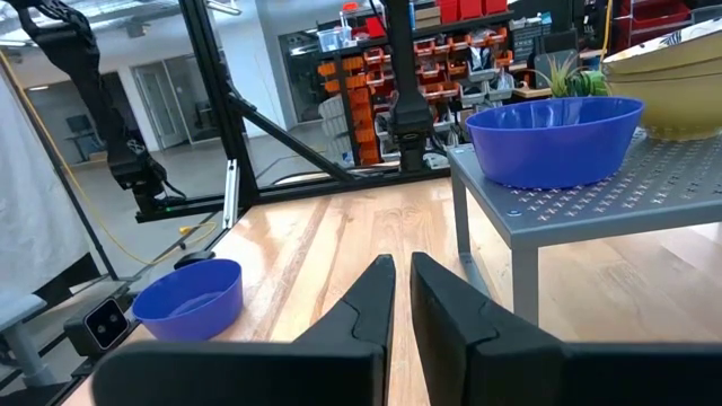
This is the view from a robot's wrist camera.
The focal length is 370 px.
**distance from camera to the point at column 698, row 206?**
196 mm

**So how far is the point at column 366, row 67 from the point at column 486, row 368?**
2732 mm

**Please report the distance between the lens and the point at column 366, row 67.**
2594 mm

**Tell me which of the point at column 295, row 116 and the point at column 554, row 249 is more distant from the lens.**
the point at column 295, row 116

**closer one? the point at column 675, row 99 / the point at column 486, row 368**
the point at column 486, row 368

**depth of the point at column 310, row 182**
823 mm

